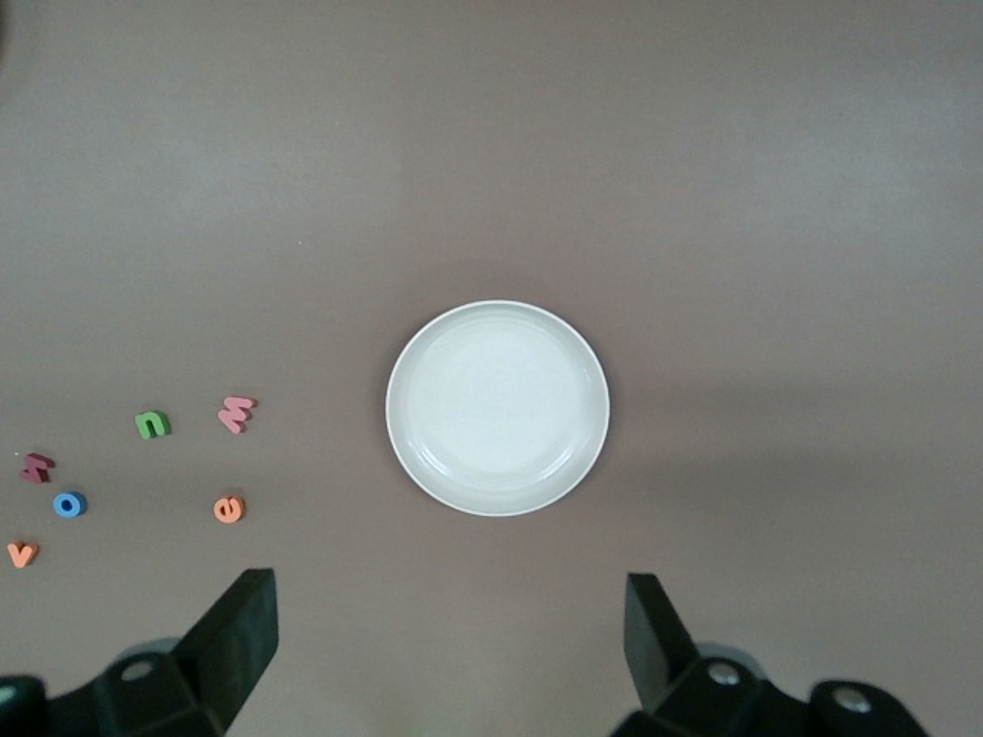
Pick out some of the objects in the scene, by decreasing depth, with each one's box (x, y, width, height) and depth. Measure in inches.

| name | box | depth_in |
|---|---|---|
| blue letter o | [54, 491, 34, 28] | 22.5 |
| green letter n | [135, 410, 35, 29] | 21.8 |
| white plate | [386, 301, 224, 215] | 21.6 |

